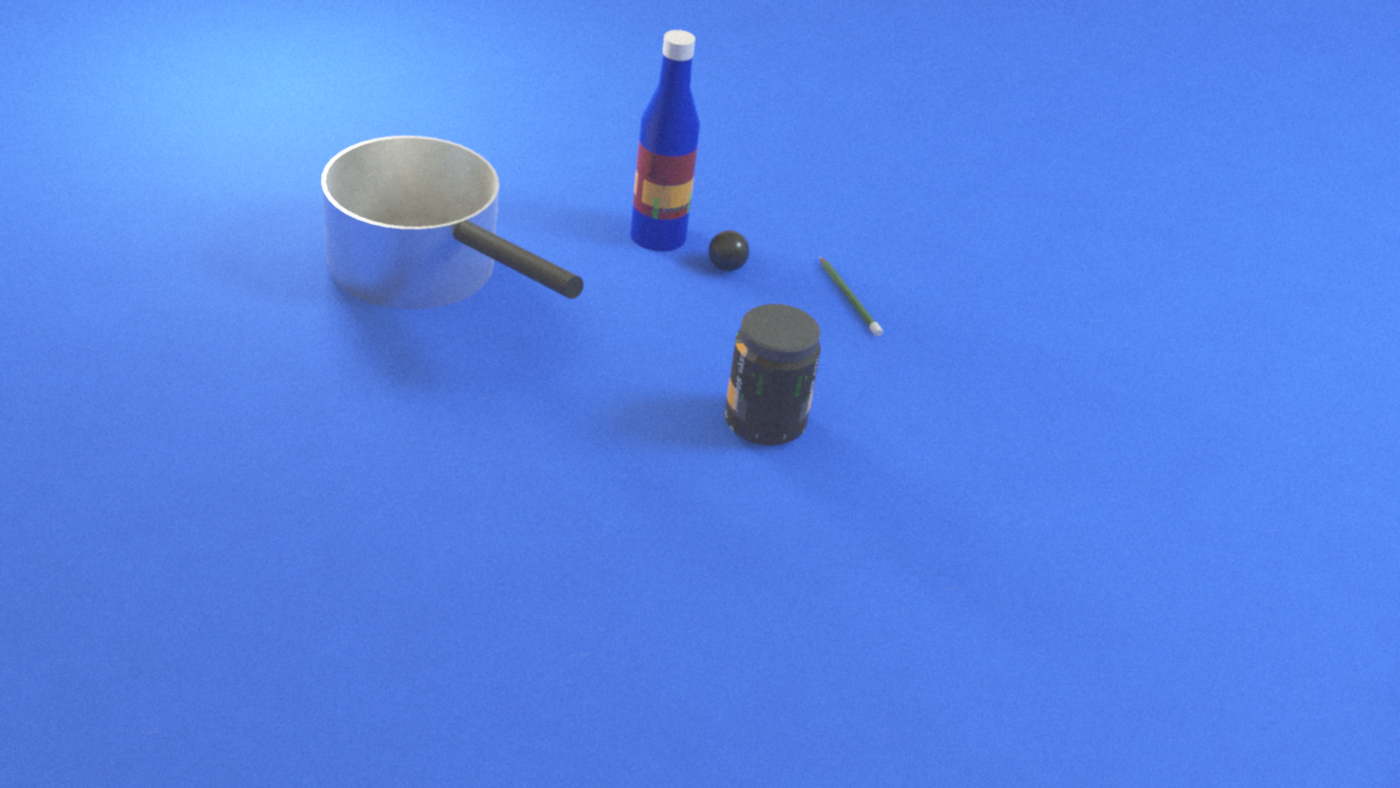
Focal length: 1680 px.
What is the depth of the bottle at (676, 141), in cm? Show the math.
Physical size ~ 5.9 cm
Edge pixels: (639, 137), (697, 144)
Apparent size = sqrt((697 - 639)**2 + (144 - 137)**2) = 58 px
Distance = focal length * physical size / apparent size = 1680 * 5.9 / 58 = 170.9 cm
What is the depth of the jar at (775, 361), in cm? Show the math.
Physical size ~ 12.7 cm
Edge pixels: (763, 444), (784, 304)
Apparent size = sqrt((784 - 763)**2 + (444 - 304)**2) = 142 px
Distance = focal length * physical size / apparent size = 1680 * 12.7 / 142 = 150.3 cm
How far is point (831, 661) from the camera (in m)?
1.326
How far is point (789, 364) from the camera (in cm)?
146.6
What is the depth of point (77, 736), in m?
1.193
